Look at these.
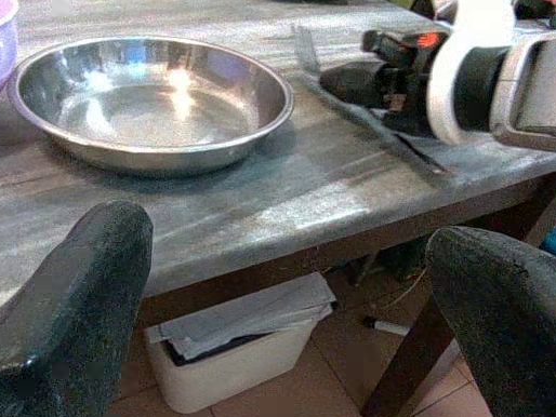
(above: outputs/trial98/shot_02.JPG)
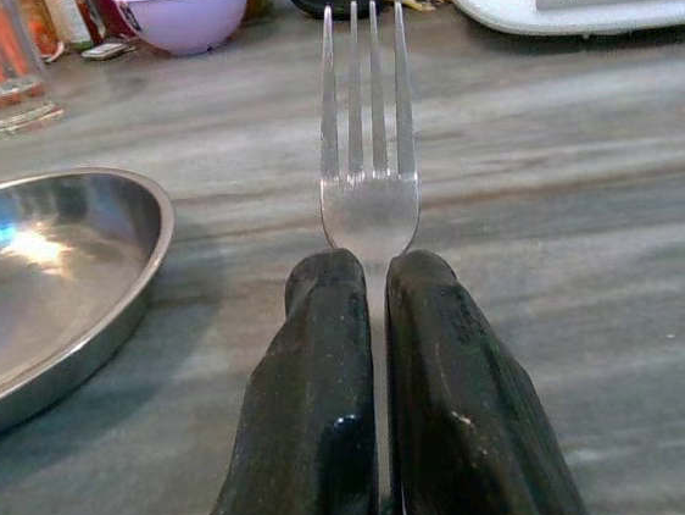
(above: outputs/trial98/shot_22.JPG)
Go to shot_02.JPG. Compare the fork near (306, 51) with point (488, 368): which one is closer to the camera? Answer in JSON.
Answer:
{"result": "point (488, 368)"}
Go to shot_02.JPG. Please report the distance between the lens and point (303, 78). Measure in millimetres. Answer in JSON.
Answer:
{"result_mm": 359}
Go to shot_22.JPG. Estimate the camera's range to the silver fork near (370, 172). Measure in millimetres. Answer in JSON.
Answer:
{"result_mm": 133}
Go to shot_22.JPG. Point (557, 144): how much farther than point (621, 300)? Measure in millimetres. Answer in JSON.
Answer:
{"result_mm": 89}
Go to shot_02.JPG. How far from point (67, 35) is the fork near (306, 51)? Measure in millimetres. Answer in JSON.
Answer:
{"result_mm": 213}
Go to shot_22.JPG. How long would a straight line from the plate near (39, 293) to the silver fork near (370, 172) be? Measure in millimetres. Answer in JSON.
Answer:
{"result_mm": 160}
